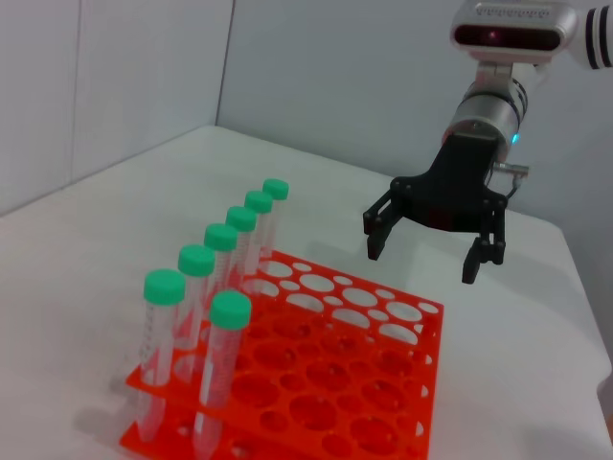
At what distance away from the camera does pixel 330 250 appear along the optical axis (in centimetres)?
64.9

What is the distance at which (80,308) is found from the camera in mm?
457

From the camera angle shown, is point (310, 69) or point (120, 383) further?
point (310, 69)

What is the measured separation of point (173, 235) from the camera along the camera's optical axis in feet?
1.96

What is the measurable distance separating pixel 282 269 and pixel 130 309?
143 mm

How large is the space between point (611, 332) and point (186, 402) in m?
0.85

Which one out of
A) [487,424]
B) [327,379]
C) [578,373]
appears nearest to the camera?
[327,379]

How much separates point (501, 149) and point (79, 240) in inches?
15.23

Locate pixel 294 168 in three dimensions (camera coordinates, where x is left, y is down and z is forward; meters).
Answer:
(0.008, -0.096, 0.873)

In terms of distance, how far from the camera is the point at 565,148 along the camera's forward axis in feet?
2.85

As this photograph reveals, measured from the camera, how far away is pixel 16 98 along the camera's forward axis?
0.53 m

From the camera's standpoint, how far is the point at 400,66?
0.87 m

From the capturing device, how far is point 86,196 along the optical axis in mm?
629

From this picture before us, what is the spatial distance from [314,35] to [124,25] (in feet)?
1.08

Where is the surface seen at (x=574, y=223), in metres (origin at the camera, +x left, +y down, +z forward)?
(-0.424, -0.013, 0.911)

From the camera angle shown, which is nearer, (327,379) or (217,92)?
(327,379)

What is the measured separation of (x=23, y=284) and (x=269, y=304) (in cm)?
20.2

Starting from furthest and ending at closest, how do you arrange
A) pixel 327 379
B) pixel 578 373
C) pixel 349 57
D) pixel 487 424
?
pixel 349 57 → pixel 578 373 → pixel 487 424 → pixel 327 379

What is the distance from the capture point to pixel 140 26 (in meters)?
0.68

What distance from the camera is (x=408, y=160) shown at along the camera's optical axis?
0.93 meters

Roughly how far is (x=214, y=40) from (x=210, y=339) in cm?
67.3

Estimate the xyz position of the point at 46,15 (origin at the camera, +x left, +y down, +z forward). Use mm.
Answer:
(226, -193, 525)

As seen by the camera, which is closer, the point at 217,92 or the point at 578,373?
the point at 578,373
